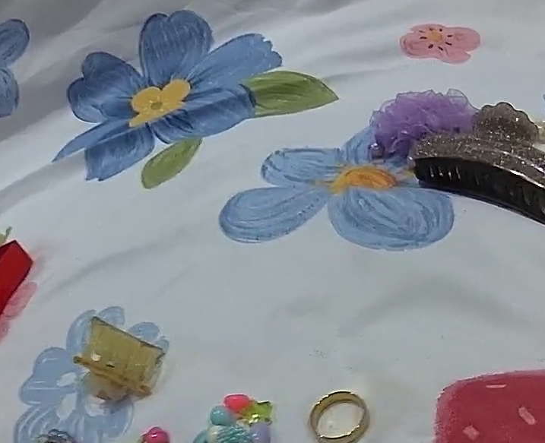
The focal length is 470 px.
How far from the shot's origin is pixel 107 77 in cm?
56.3

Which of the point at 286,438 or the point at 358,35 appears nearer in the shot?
the point at 286,438

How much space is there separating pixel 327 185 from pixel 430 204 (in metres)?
0.08

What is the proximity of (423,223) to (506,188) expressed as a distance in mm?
53

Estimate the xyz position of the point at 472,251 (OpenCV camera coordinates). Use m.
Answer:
(0.094, 0.011, 0.208)

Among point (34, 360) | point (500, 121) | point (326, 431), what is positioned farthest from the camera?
point (34, 360)

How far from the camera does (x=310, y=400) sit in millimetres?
179

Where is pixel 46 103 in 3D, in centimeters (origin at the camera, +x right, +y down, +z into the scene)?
(-29.5, -17.3, 56.5)

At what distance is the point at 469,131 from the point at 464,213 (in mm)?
63

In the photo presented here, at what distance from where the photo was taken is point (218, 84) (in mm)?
509

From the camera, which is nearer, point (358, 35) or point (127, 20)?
point (358, 35)

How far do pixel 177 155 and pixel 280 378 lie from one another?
0.894 ft

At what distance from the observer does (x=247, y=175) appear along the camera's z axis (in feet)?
1.16

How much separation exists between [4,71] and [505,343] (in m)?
0.65

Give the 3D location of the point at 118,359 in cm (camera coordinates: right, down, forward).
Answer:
(-7.6, 6.5, 21.4)

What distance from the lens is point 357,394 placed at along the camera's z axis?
0.17 metres

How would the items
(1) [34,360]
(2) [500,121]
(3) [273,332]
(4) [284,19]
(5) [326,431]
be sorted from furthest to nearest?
(4) [284,19]
(1) [34,360]
(2) [500,121]
(3) [273,332]
(5) [326,431]

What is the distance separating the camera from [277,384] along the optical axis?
0.19 meters

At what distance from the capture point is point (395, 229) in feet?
0.76

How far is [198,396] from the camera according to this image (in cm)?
20.1

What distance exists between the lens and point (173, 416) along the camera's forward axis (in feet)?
0.64

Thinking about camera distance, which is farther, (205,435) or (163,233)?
(163,233)

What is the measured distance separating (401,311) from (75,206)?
0.34 meters
